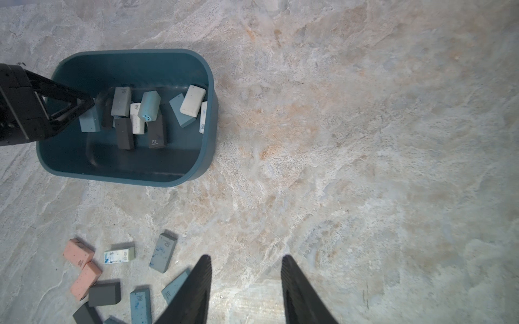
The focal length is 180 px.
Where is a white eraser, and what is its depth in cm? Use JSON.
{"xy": [190, 108], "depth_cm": 26.7}
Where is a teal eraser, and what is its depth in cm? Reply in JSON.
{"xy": [148, 110], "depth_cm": 26.2}
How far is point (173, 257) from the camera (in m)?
0.264
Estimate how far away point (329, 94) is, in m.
0.262
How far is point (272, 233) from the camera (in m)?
0.248
